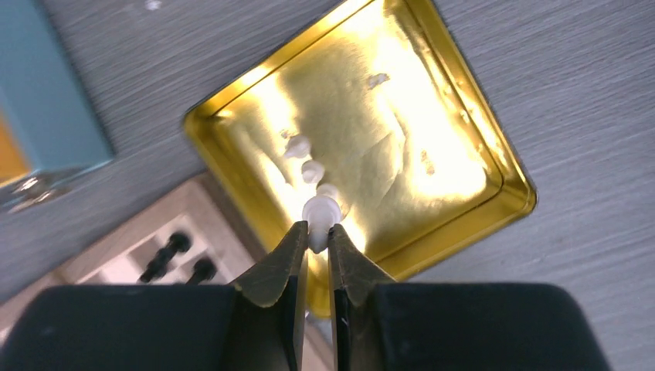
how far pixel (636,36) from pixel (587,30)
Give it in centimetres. Roughly 3.2 centimeters.
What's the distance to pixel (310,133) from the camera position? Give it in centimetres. Roughly 25.6 centimeters from the viewpoint.
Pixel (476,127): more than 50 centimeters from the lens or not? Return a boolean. False
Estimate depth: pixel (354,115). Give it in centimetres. The camera is 25.1 centimeters from pixel (354,115).
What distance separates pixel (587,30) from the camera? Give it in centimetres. That's 23.1 centimeters.
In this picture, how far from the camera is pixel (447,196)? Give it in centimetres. Around 25.8 centimeters.
